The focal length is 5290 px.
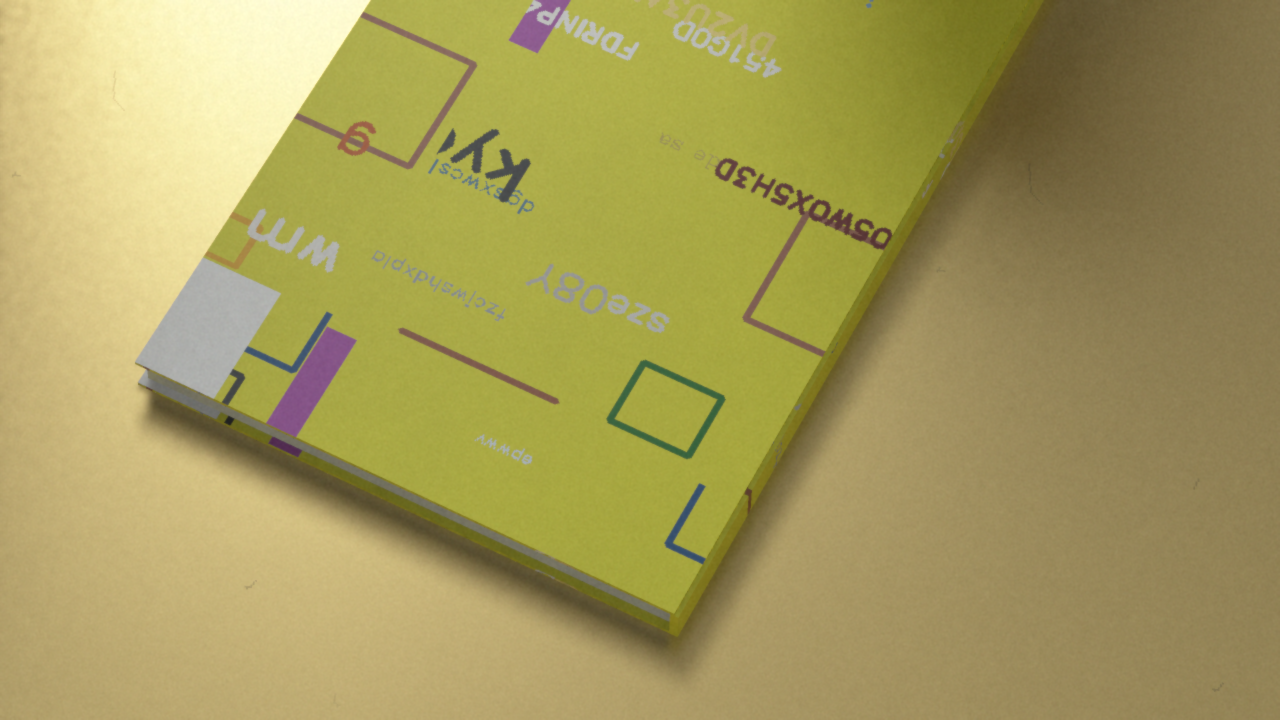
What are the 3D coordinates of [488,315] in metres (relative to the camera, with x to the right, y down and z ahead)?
(-0.033, -0.010, 1.150)

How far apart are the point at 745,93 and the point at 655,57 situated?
22mm

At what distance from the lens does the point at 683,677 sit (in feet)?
3.671

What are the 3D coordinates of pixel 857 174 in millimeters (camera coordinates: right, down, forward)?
(48, -41, 1169)

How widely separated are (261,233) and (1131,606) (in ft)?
0.678

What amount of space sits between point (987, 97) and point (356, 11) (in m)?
0.144

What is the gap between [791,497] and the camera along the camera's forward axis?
3.742 feet

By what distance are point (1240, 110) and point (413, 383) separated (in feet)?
0.656

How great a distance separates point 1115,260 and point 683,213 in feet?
0.316

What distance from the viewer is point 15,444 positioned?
1.145m

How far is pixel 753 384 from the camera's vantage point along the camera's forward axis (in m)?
1.143

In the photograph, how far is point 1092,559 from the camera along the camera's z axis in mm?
1134

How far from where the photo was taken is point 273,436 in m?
1.145

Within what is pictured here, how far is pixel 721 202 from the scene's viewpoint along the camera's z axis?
1165 mm

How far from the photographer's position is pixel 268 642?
3.680 ft

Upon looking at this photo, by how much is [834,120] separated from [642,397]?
8.3 centimetres

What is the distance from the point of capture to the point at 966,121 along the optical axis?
1.180 metres

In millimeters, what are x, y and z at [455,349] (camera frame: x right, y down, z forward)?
(-40, -2, 1146)
